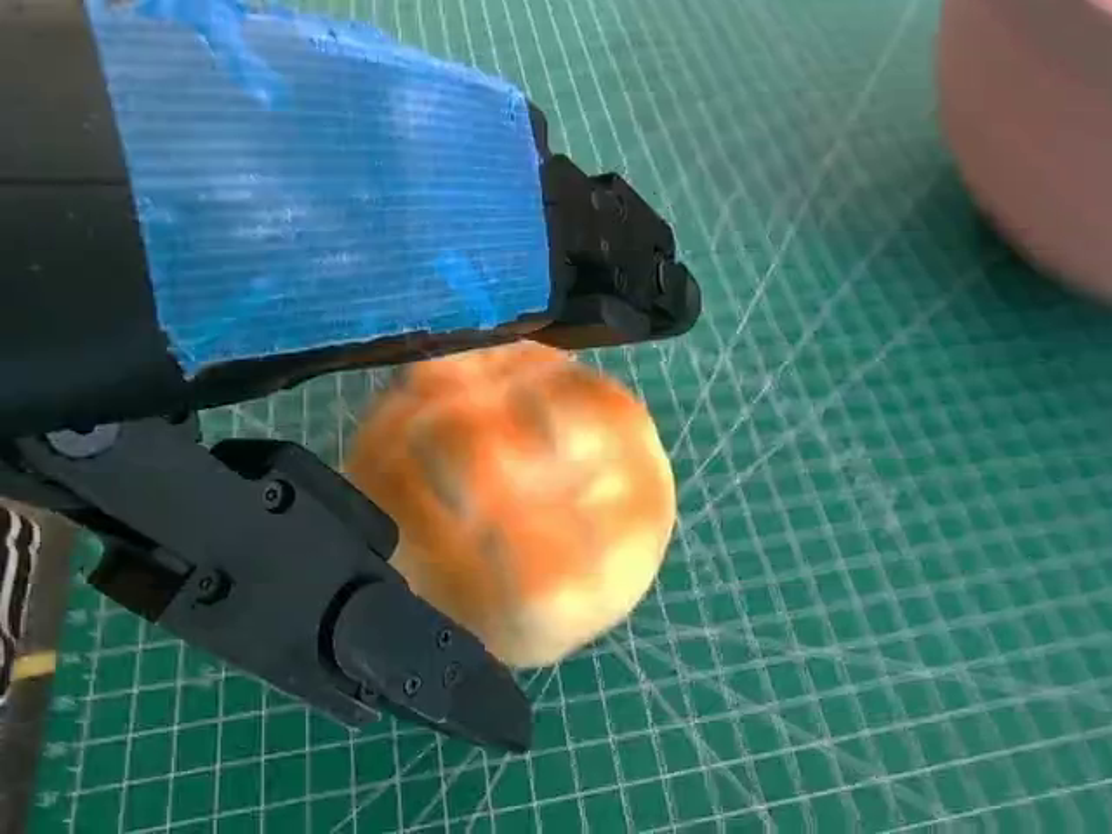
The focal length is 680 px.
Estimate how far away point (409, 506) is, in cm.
12.0
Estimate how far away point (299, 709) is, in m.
0.15
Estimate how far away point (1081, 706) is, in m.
0.16
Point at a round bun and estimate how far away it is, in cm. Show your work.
Pixel: (511, 496)
Edges: (392, 385), (647, 591)
Apparent size = √((647 - 392)² + (591 - 385)²) = 328 px
True size ≈ 6.1 cm
Distance from the camera = focal length × true size / apparent size = 680 × 6.1 / 328 = 12.6 cm
